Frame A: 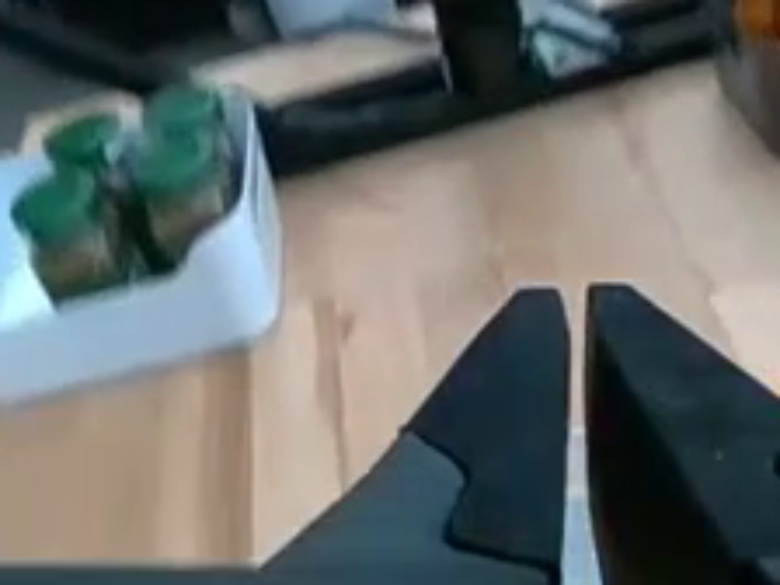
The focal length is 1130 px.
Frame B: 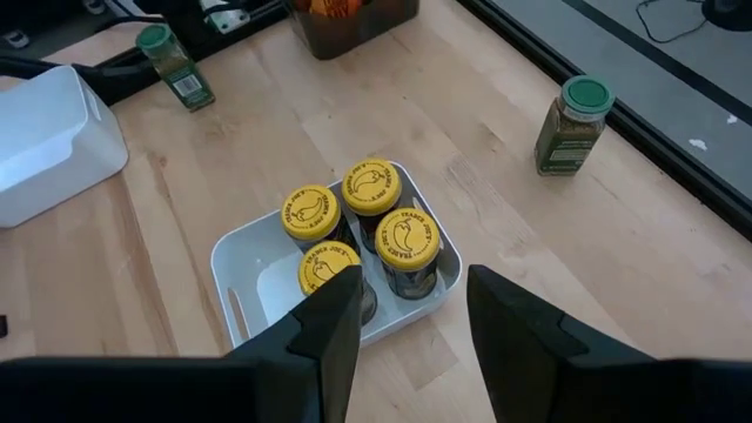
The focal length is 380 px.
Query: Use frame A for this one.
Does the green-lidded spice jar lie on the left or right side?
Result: left
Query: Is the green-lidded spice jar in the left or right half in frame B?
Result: right
